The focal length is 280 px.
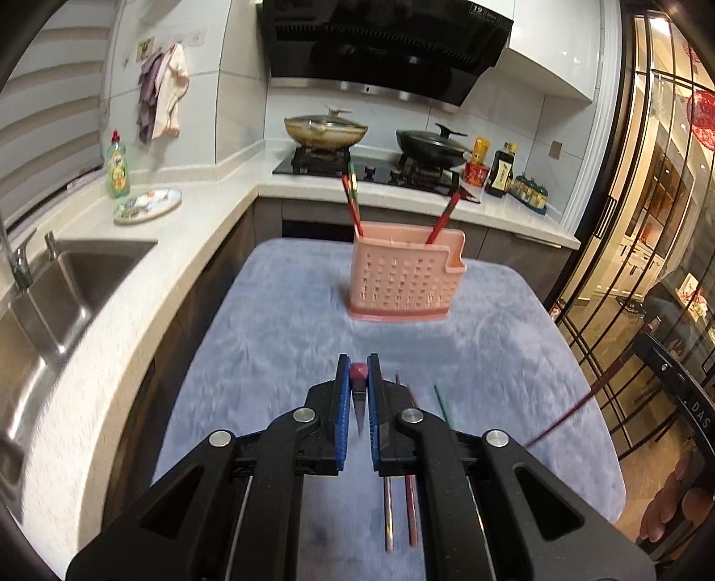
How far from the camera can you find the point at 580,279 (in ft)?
3.116

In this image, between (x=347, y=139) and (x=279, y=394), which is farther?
(x=347, y=139)

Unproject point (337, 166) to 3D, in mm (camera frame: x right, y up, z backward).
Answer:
(-79, 465, -956)

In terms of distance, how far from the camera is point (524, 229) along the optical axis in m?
0.885

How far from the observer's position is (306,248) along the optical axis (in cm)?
61.8

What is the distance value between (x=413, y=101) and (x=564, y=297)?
1.228 m

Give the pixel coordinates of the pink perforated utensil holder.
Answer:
(402,279)

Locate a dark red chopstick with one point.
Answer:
(359,393)

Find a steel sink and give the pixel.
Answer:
(58,286)

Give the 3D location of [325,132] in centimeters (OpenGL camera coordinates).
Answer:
(-10.9, 53.1, -81.5)

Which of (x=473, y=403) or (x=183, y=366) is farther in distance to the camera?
(x=183, y=366)

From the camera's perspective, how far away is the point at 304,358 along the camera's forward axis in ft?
1.251

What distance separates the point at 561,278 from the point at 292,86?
1586 millimetres

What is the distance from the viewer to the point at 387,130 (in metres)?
1.180

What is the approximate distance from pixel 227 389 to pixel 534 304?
2.153 ft

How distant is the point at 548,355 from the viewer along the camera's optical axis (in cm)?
43.2

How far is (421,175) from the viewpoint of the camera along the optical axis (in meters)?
1.029

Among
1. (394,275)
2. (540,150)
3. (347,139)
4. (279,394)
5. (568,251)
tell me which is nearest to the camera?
(279,394)

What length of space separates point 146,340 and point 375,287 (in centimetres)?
34.6

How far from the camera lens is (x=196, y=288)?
46.1cm

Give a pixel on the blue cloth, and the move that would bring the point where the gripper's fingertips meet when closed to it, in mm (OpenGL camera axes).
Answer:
(277, 340), offset (-121, -41, -268)
